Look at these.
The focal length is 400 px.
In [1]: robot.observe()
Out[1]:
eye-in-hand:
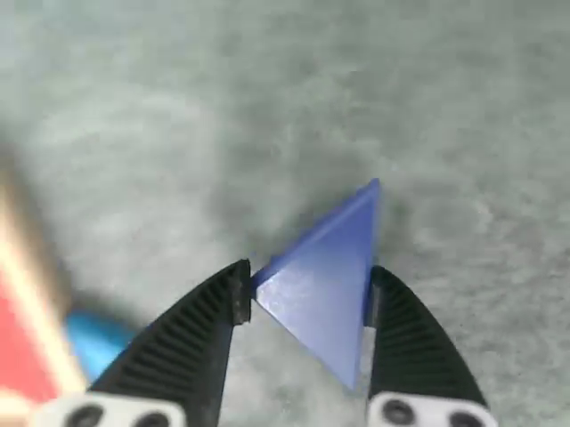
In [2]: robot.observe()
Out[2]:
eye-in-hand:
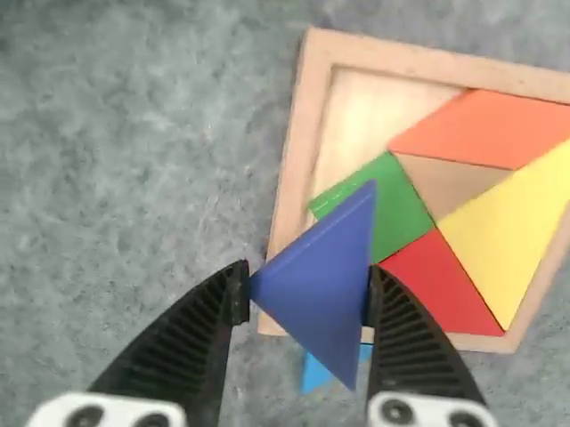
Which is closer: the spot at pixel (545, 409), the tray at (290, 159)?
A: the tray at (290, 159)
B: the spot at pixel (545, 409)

A

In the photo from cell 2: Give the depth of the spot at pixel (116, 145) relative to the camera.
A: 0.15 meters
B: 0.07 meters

A

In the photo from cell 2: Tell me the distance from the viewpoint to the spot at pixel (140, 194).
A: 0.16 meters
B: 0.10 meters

A

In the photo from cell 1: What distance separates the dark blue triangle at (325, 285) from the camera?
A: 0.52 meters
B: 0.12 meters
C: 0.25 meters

B

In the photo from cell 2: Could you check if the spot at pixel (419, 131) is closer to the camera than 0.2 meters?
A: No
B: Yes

B

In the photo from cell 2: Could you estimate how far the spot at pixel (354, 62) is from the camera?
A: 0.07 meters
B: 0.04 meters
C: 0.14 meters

C

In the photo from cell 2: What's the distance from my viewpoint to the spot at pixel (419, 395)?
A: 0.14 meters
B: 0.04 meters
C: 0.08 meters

C

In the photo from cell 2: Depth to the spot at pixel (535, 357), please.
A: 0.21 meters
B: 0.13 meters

A

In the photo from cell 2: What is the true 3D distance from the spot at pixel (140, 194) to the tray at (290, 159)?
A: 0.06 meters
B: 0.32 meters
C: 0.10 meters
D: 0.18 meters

A

